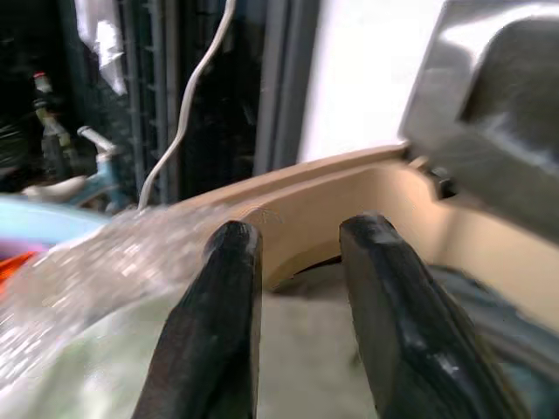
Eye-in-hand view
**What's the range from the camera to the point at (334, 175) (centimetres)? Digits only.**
34.6

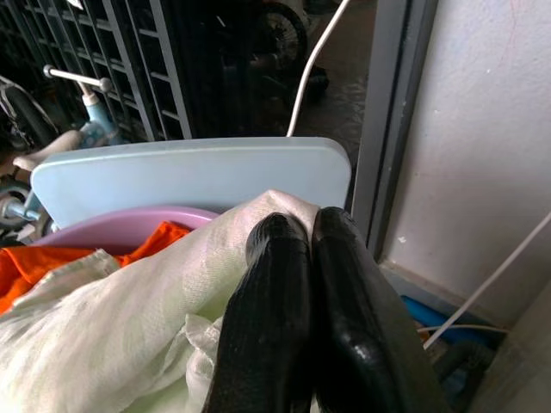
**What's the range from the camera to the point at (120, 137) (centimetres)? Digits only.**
131.9

